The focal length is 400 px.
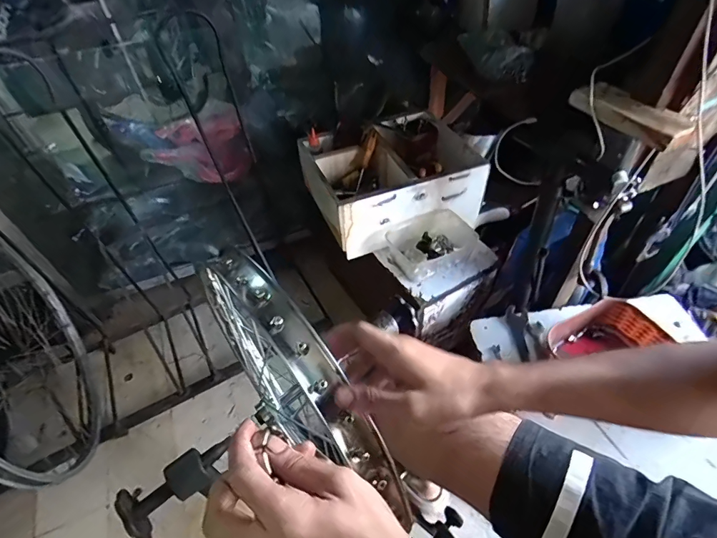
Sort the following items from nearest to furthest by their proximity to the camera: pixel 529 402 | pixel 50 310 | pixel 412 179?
pixel 529 402
pixel 412 179
pixel 50 310

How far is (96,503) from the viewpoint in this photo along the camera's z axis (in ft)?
2.892

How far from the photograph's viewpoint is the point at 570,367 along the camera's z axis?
33.5 cm

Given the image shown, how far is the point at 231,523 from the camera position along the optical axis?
25.1 centimetres

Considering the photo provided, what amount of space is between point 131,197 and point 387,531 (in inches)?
48.62

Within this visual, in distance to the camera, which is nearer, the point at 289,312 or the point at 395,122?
the point at 289,312

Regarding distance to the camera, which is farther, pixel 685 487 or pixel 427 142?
pixel 427 142

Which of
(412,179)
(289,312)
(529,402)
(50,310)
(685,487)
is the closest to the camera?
(529,402)

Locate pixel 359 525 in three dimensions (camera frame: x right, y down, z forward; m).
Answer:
(0.001, 0.152, 0.239)

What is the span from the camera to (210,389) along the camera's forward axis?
1.047 metres

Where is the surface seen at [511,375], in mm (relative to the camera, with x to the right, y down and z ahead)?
(128, 89, 336)

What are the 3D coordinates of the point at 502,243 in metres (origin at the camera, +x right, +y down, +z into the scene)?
(0.416, -0.074, 1.166)

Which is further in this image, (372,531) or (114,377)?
(114,377)

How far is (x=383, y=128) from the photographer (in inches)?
39.57

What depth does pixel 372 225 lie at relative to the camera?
0.871 m

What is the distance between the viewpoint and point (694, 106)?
1.717ft

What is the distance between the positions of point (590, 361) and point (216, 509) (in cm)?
30.5

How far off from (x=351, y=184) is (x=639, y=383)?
738mm

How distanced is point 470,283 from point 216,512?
2.383ft

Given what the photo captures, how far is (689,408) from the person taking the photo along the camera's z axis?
0.316m

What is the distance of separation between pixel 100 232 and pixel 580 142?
1.335 metres

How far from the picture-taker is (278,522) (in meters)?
0.233

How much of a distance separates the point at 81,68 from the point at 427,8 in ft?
3.616
